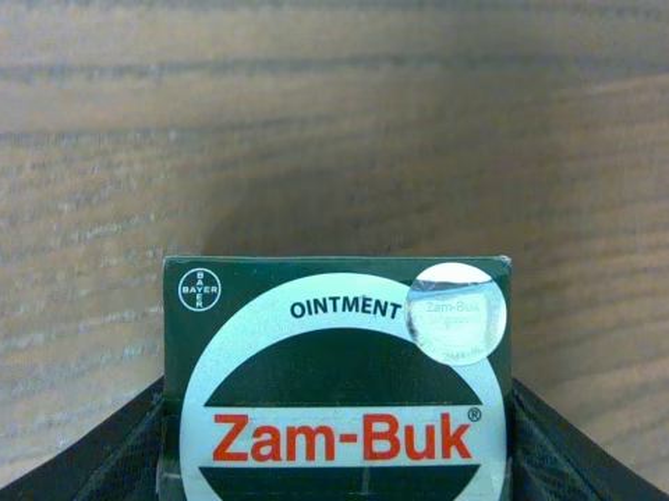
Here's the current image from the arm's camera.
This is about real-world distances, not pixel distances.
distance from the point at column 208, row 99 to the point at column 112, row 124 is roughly 2 centimetres
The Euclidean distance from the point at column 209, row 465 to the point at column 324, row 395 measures 2 centimetres.
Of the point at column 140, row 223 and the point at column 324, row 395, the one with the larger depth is the point at column 140, row 223.
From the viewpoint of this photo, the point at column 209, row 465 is 7 centimetres away.
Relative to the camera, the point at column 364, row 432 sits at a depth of 7 centimetres.
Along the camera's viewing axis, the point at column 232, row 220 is 10 centimetres out.
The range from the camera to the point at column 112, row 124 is 11 centimetres.
